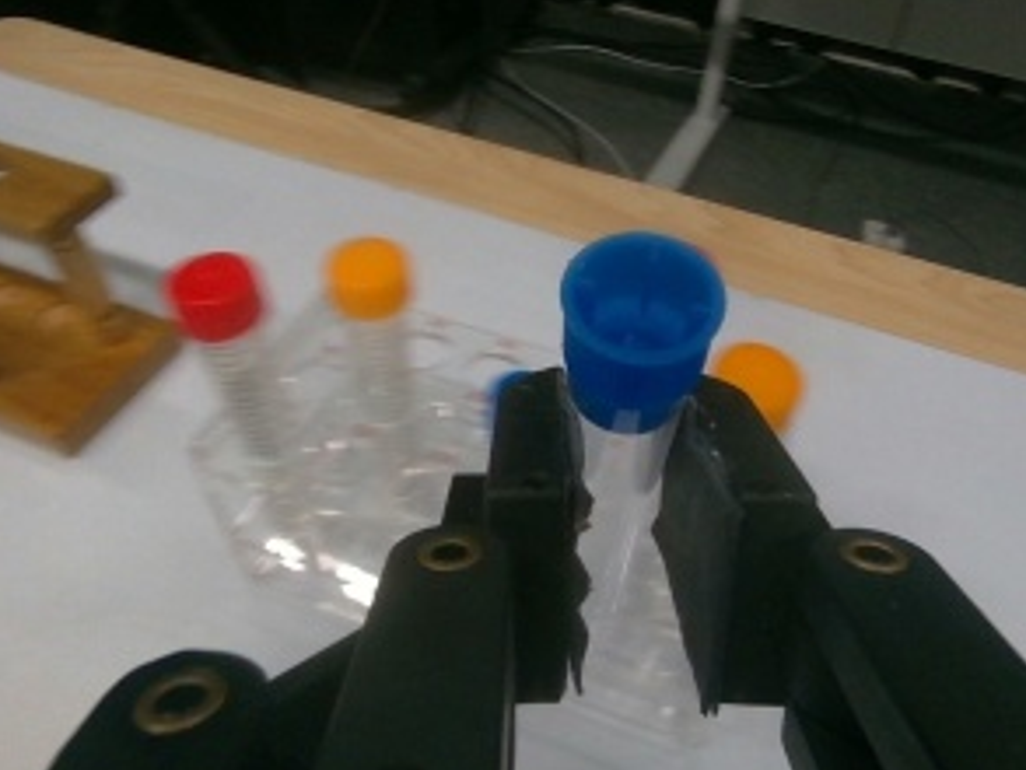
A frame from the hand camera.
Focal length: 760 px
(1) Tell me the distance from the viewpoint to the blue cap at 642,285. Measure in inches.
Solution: 3.0 inches
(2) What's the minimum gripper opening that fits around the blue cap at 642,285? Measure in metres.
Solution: 0.014 metres
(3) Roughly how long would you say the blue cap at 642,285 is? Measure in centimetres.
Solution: 2.1 centimetres
